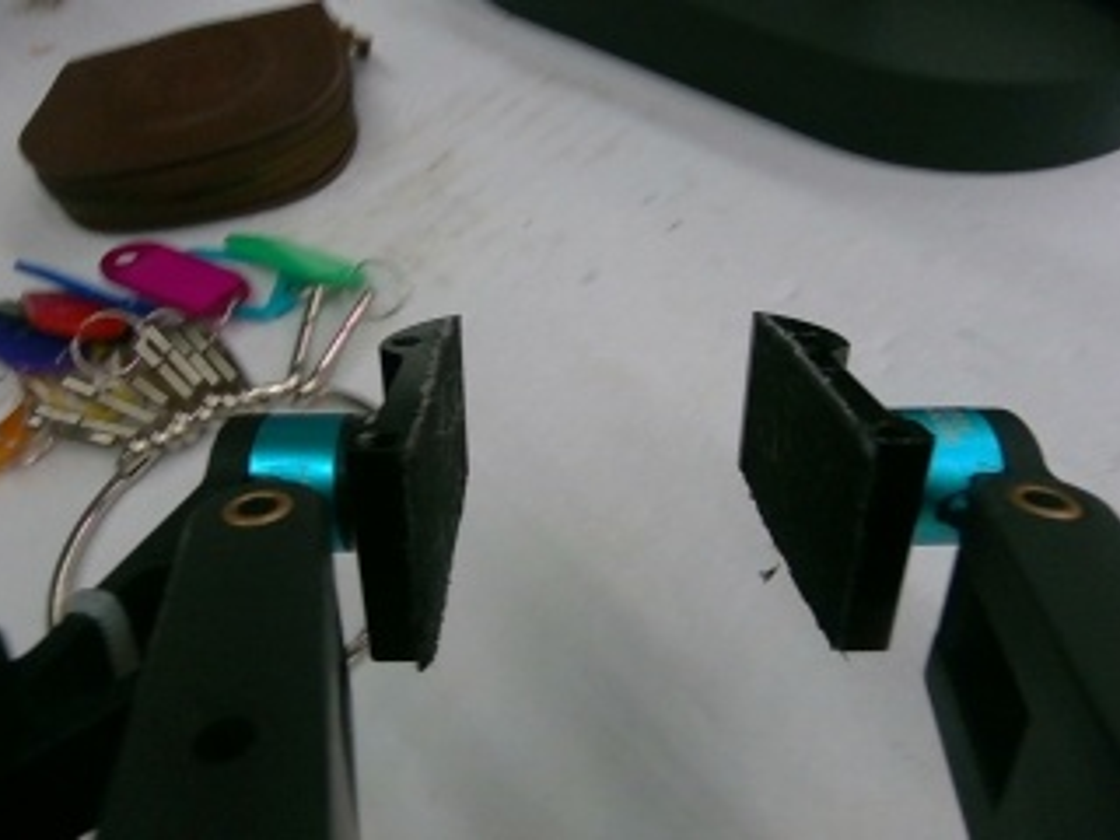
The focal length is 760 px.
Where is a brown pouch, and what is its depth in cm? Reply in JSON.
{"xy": [194, 127], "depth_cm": 23.8}
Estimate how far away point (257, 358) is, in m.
0.212
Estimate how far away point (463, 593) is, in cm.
16.5
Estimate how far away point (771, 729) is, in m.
0.142
